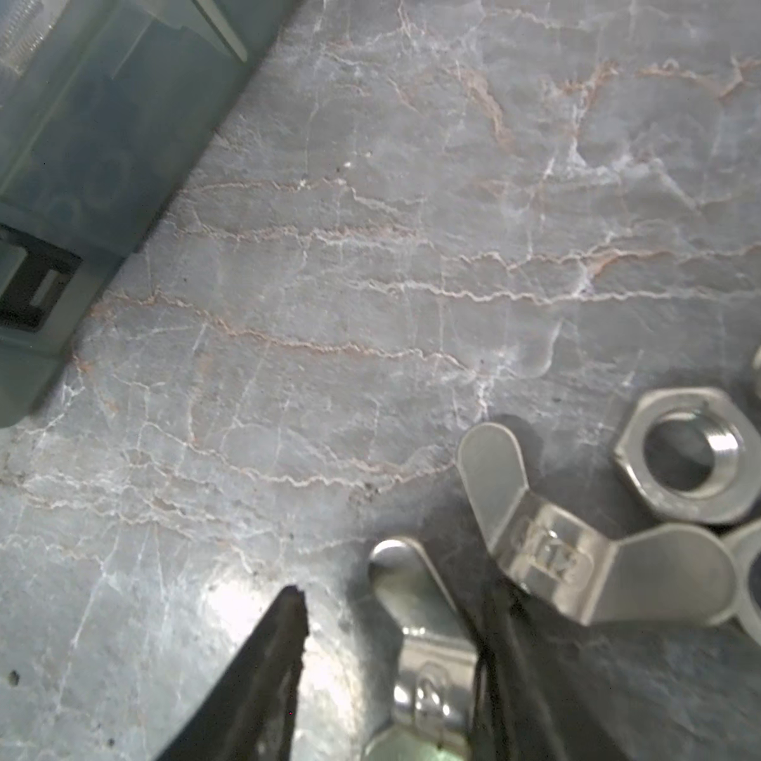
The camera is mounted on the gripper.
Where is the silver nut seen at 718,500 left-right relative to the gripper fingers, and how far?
0.064 m to the right
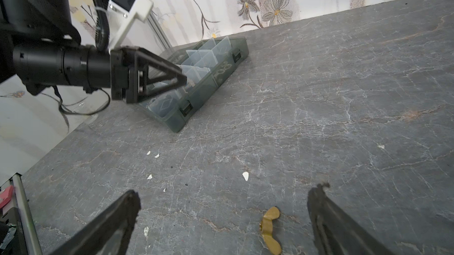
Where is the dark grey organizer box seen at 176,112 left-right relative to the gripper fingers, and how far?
0.092 m to the left
